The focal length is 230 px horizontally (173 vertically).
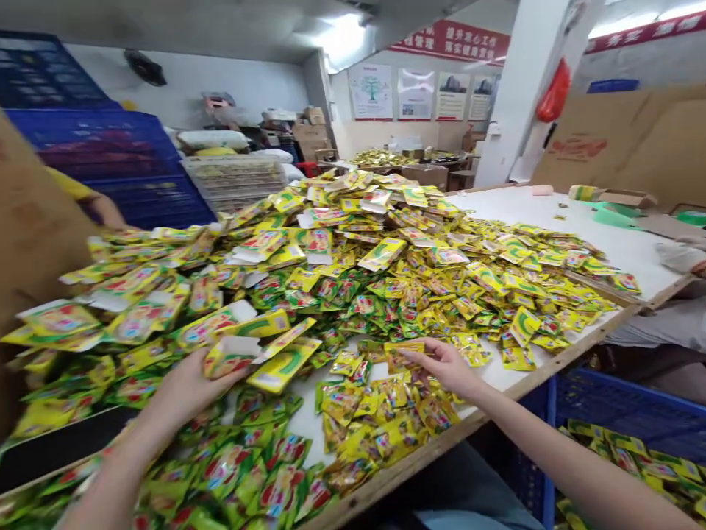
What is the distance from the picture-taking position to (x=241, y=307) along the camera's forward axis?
0.49m

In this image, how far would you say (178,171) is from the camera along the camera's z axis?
1.65m

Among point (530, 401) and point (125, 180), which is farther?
point (125, 180)

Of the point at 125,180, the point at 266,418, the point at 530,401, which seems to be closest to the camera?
the point at 266,418

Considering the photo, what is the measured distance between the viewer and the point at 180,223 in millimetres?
1683

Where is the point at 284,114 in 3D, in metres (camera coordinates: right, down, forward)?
(-1.022, -3.117, 3.865)

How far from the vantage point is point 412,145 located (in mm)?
3799

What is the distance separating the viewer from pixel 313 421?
38.9cm

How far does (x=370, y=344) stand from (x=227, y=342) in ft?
0.79

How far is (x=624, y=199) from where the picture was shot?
70.72 inches

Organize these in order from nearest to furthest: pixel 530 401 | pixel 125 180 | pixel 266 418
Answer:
pixel 266 418, pixel 530 401, pixel 125 180

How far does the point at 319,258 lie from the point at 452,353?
363 mm

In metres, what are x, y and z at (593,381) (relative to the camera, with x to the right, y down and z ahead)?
(0.704, 0.456, 0.573)

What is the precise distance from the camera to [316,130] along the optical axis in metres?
3.97

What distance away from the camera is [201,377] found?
358mm

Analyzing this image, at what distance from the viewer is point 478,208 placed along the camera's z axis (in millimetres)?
1242

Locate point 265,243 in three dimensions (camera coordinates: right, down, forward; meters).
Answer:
(-0.169, -0.057, 0.510)

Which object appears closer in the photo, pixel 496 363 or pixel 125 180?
pixel 496 363

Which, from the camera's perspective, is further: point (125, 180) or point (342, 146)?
point (342, 146)

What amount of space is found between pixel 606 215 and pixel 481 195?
645mm

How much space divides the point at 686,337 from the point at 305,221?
46.71 inches

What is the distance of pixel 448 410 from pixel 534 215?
4.410 ft

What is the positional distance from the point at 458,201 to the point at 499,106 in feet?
3.23
